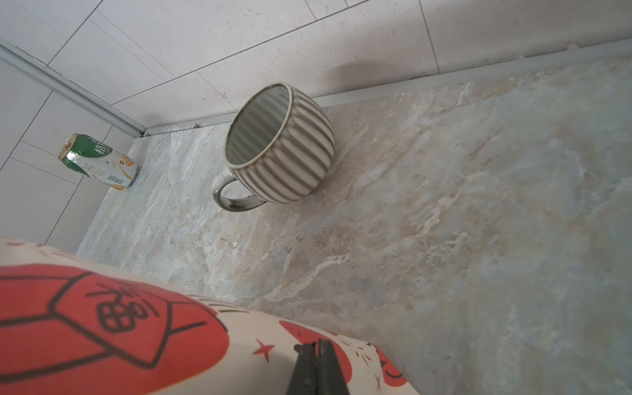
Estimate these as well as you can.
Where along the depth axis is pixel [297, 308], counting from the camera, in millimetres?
248 millimetres

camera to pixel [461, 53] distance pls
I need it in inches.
10.3 inches

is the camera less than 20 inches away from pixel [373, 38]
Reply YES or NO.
YES

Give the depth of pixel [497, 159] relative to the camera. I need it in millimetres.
203 millimetres

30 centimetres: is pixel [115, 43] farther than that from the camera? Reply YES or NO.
YES

